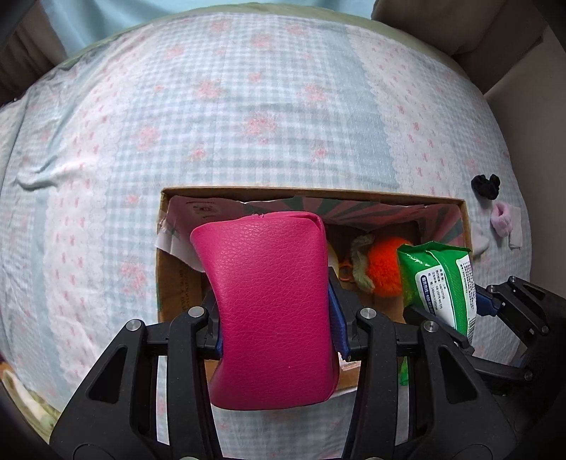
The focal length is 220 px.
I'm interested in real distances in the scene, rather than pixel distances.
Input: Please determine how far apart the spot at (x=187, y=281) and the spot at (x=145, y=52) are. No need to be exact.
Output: 466 mm
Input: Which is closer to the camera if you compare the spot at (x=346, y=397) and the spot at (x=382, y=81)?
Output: the spot at (x=346, y=397)
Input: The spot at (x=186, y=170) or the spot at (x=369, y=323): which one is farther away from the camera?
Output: the spot at (x=186, y=170)
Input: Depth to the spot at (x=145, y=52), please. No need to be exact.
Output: 291 mm
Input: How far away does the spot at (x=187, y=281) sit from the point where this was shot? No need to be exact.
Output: 183 mm
